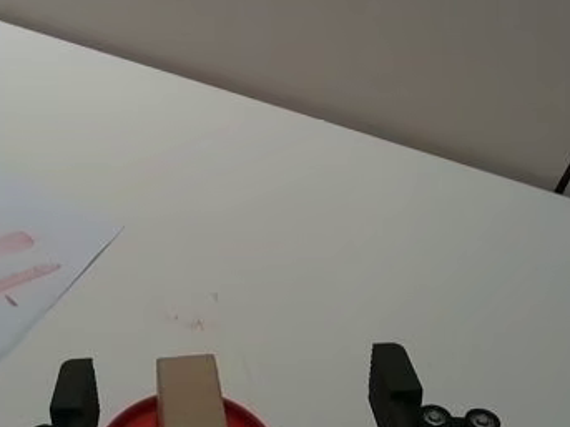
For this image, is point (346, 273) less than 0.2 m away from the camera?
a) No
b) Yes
a)
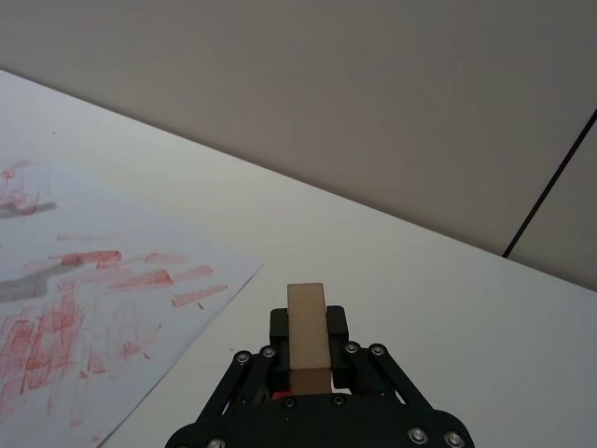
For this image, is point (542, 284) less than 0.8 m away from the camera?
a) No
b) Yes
b)
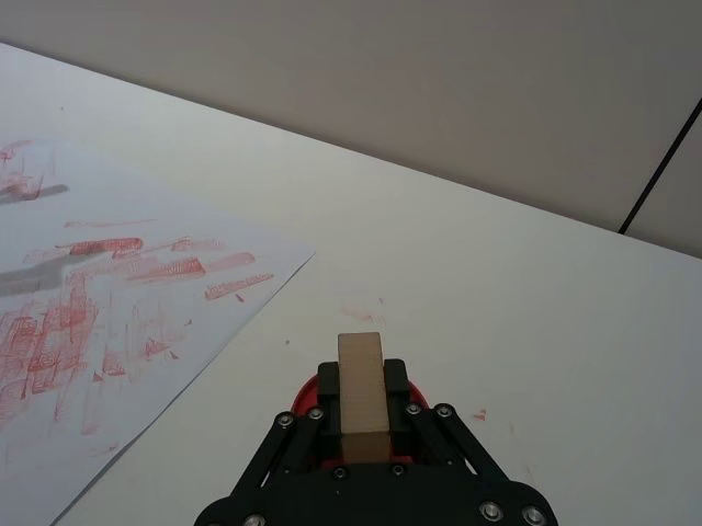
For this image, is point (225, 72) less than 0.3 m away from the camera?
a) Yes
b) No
b)
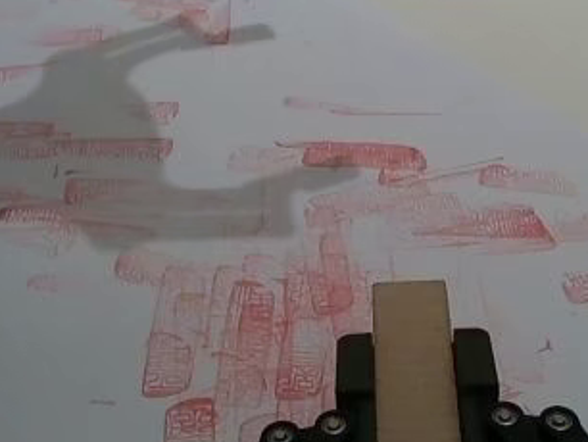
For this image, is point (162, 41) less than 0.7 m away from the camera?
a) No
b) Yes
b)
